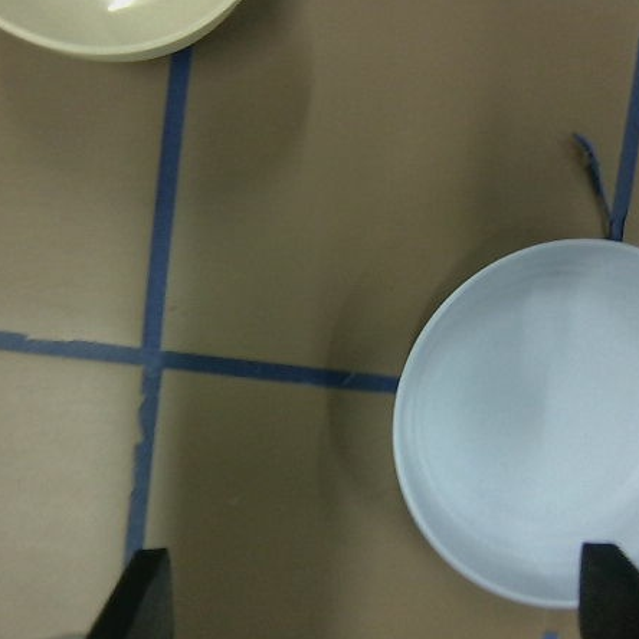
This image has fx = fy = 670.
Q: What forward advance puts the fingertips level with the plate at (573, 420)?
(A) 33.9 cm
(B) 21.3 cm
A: B
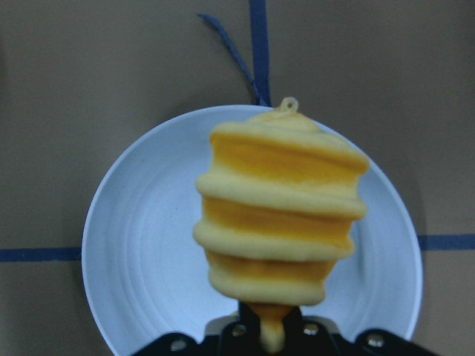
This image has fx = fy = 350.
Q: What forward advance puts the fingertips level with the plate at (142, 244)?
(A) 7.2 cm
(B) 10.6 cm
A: A
